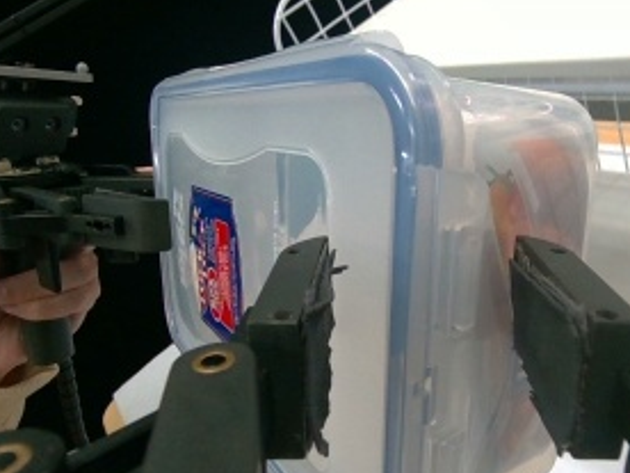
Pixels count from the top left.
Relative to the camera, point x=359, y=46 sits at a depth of 0.095 metres.
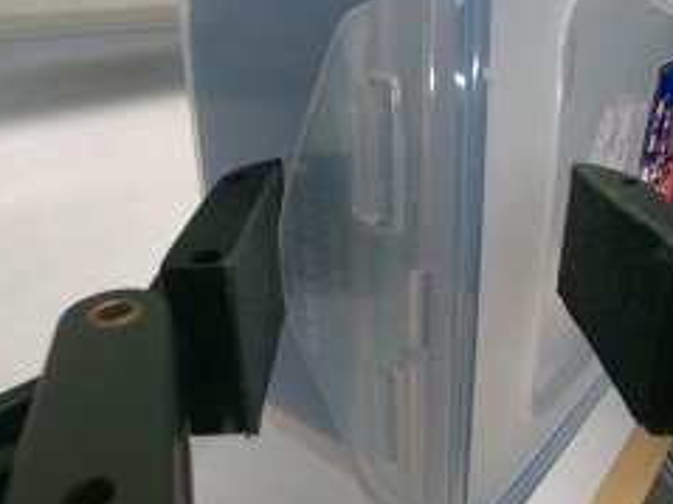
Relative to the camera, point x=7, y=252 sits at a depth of 0.211 metres.
